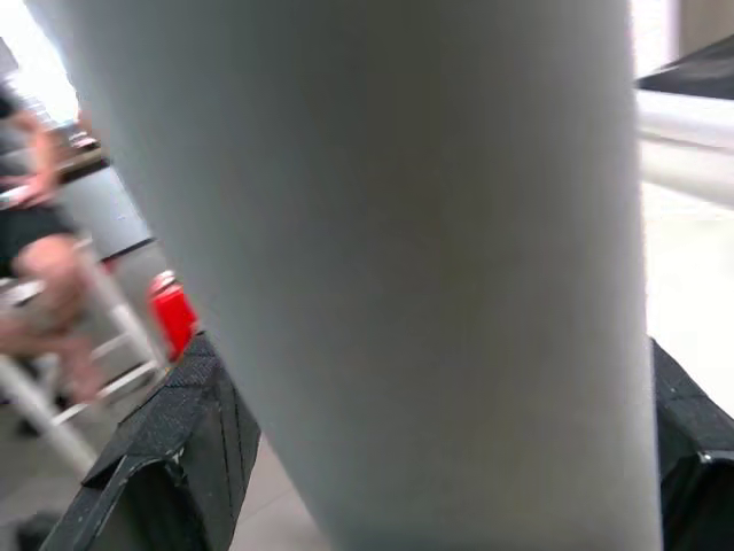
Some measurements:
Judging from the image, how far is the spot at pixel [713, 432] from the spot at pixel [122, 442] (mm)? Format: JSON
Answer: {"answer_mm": 78}
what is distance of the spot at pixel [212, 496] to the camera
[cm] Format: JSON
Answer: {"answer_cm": 6.6}
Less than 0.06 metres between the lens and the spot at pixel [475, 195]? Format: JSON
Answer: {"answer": true}
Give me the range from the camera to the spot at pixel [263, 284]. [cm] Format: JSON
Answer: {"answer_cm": 5.1}
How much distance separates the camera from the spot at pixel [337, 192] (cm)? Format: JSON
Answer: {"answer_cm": 4.4}
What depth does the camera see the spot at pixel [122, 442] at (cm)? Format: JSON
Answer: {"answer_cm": 6.2}
